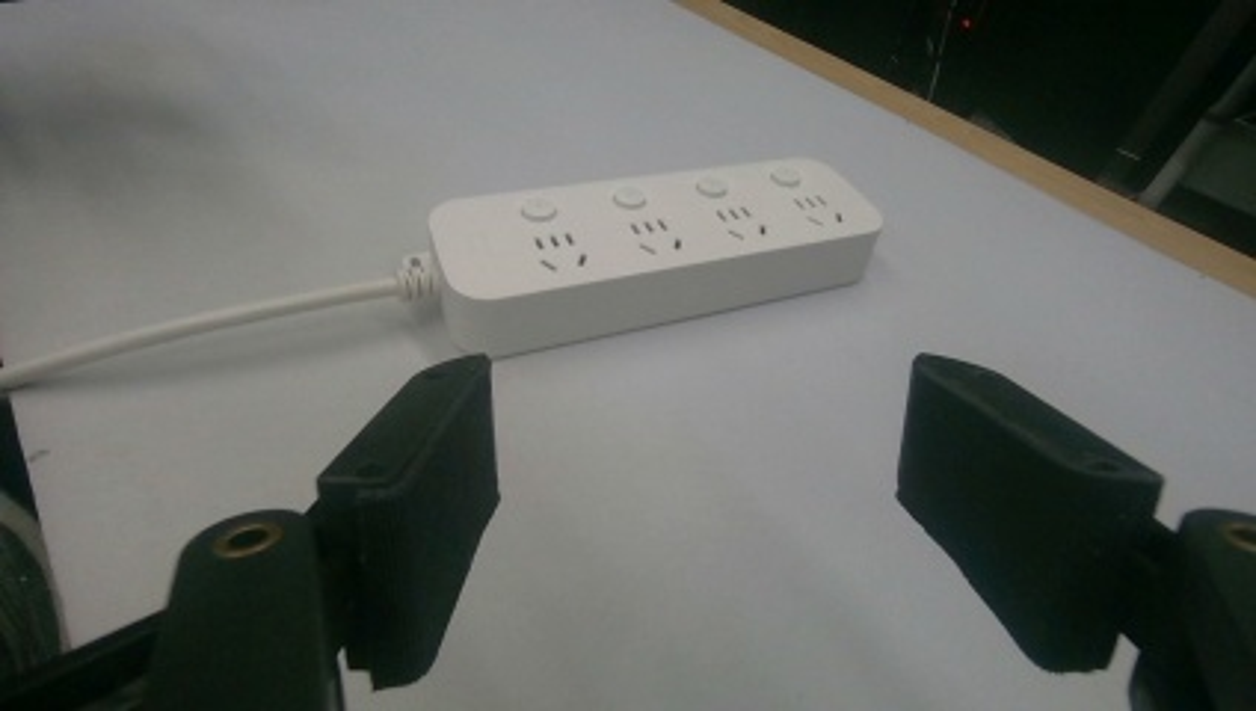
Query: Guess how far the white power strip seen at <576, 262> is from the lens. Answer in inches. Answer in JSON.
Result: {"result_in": 10.0}
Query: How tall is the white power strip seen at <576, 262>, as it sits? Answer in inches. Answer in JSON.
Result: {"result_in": 1.3}
